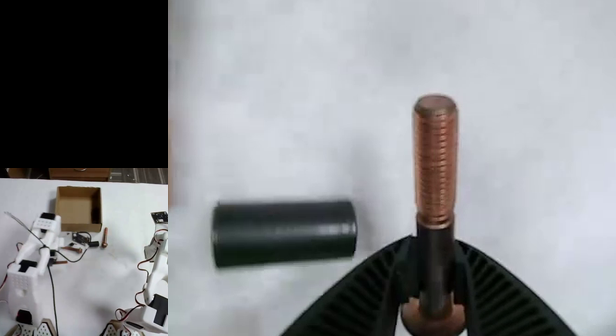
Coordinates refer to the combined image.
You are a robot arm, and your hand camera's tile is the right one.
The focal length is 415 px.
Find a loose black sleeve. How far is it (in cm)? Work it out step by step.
Pixel: (285, 232)
Edge pixels: (283, 203), (285, 262)
Span in pixels = sqrt((285 - 283)^2 + (262 - 203)^2) = 59 px
True span ≈ 1.7 cm
Depth = focal length * true span / span in pixels = 415 * 1.7 / 59 = 12.0 cm
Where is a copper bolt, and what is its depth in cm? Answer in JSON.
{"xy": [435, 160], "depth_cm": 9.8}
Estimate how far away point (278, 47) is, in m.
0.11
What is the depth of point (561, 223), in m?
0.17
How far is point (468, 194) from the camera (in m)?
0.15
